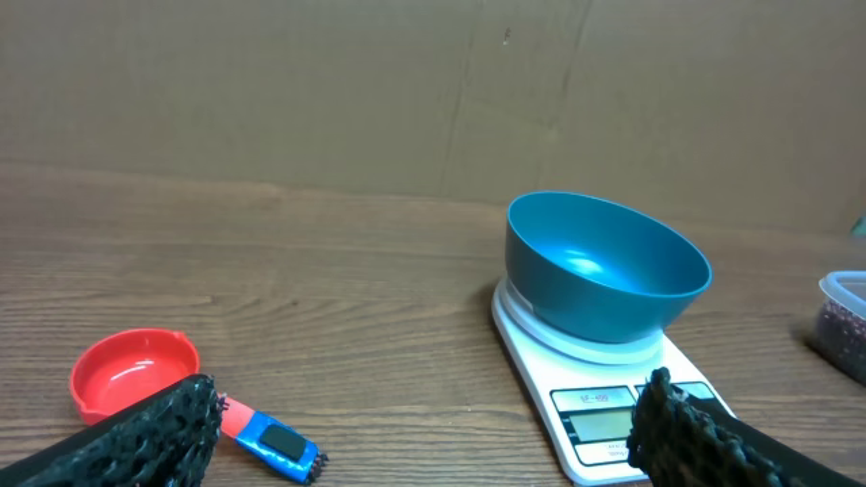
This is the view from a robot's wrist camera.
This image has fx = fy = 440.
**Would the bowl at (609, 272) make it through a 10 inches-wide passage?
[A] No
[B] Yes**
[B] Yes

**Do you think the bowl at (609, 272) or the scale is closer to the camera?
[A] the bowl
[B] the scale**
[B] the scale

